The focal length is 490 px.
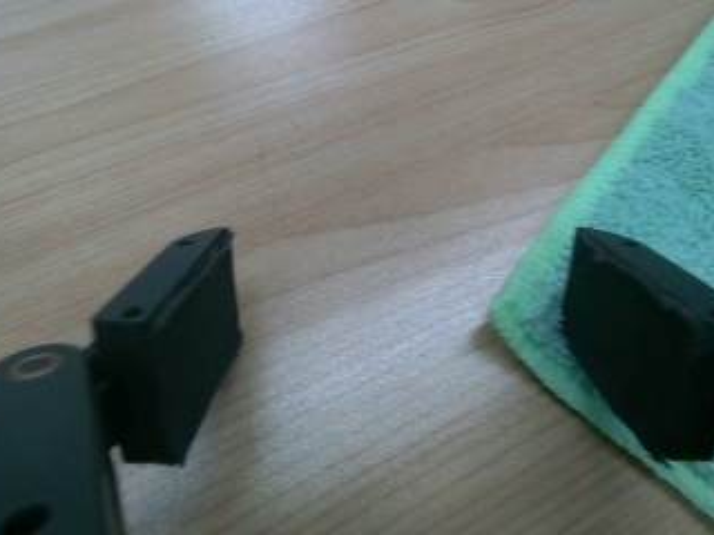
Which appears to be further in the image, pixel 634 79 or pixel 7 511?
pixel 634 79

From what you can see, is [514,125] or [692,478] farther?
[514,125]

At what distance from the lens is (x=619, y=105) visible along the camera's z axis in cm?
13.2

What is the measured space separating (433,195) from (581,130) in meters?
0.046

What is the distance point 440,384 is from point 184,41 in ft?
0.402

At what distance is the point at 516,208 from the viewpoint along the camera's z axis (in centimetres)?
11.8

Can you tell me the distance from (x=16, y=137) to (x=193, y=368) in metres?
0.097

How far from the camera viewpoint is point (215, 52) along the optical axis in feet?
0.466

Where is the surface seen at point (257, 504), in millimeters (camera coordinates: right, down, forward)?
(-18, 44, 90)

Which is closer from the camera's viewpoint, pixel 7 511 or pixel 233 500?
pixel 7 511

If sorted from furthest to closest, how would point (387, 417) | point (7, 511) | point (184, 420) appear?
point (387, 417), point (184, 420), point (7, 511)

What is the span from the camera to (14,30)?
14.7cm

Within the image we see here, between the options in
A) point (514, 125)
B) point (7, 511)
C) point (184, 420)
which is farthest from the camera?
point (514, 125)

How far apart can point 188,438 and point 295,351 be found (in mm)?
32

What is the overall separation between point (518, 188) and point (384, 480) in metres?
0.075

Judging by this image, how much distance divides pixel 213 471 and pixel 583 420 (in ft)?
0.241

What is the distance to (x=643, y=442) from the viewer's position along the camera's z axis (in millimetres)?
72

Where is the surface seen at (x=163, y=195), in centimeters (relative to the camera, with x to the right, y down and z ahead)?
(-4.7, -1.8, 12.0)

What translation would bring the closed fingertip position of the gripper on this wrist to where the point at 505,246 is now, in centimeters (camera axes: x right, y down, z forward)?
(2.2, -0.7, 0.2)

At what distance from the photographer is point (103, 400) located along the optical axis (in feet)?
0.213

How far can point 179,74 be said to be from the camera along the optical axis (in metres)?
0.138

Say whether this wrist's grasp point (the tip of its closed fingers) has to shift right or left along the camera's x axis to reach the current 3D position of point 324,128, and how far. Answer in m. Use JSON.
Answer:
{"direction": "left", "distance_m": 0.022}

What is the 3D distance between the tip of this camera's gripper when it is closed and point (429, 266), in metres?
0.004

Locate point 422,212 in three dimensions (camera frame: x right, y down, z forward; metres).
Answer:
(0.016, -0.013, 0.117)

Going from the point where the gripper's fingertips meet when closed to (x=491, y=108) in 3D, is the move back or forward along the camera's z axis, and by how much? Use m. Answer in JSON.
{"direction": "forward", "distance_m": 0.021}

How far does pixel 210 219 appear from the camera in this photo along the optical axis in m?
0.117

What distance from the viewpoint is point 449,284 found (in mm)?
109
